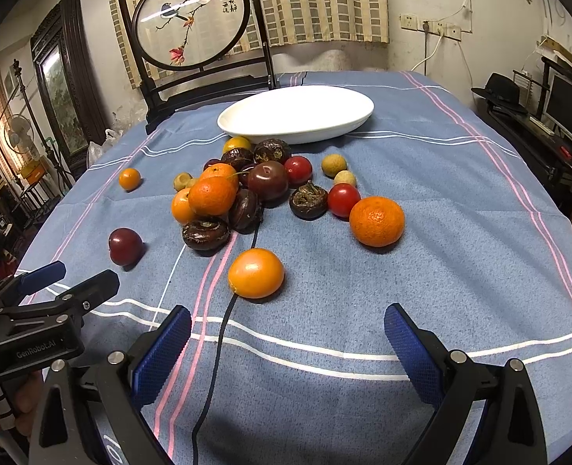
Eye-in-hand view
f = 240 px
The distance from the camera to the spot at pixel column 224, row 353 is 5 inches.
The range offset of the spot at pixel column 175, row 301 beyond the spot at pixel column 210, row 395 is 2 inches.
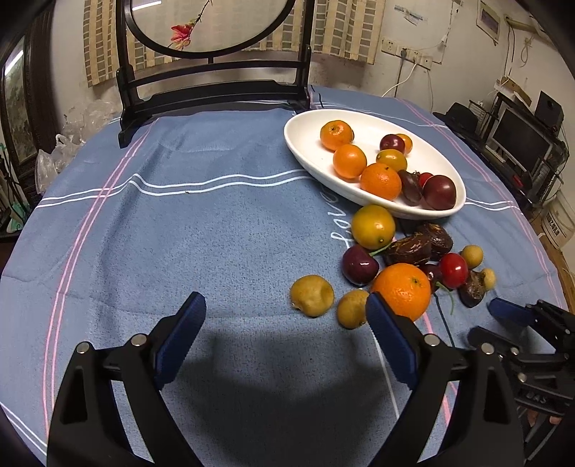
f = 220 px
The distance from the camera to the spot at pixel column 158, row 199 is 8 inches.
The range offset of the spot at pixel column 308, row 245 beyond the spot at pixel column 178, row 273 is 1 inch.
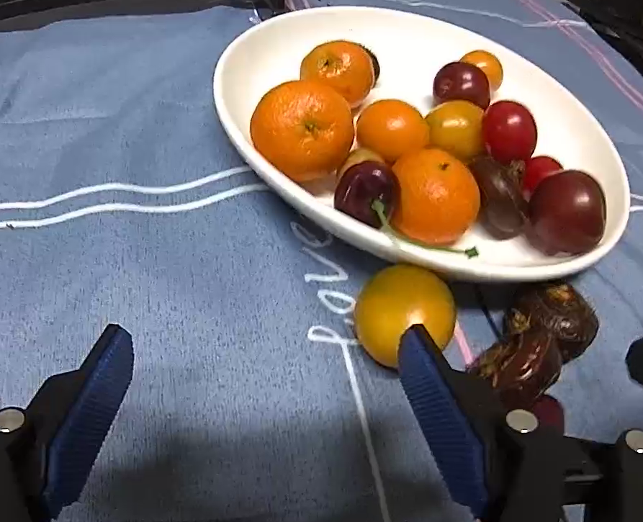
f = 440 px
The distance from the camera to the spot at pixel column 411, row 127 is 8 inches.
The range offset of the spot at pixel column 3, row 173 beyond the spot at pixel column 126, row 520 is 3 inches.
